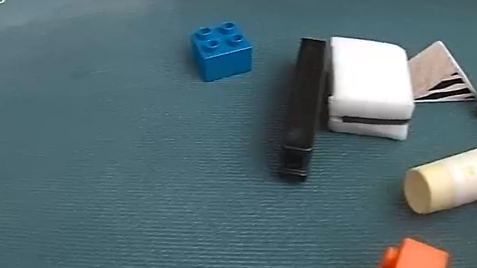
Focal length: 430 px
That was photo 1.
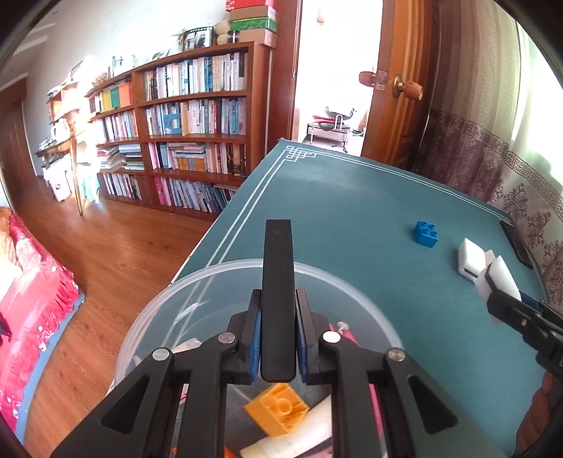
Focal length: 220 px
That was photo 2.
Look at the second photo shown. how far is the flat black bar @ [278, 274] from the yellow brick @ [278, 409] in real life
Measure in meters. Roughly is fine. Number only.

0.09

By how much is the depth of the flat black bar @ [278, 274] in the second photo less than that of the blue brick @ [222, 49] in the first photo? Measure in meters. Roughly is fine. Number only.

0.14

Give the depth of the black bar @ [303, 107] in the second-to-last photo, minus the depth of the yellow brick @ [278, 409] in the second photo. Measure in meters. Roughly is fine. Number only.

0.10

